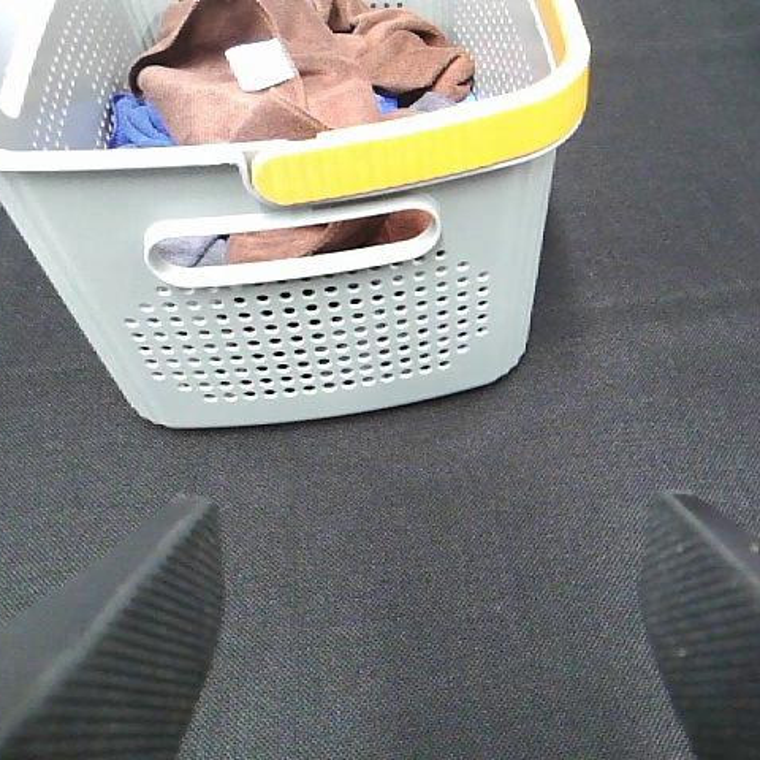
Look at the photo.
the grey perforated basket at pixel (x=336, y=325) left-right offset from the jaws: 0.040 m to the left
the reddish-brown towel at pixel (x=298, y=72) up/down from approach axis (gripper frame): 0.058 m up
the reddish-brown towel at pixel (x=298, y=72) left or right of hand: Left
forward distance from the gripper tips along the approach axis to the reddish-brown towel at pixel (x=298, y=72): 0.432 m
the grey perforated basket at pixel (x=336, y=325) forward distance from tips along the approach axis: 0.247 m
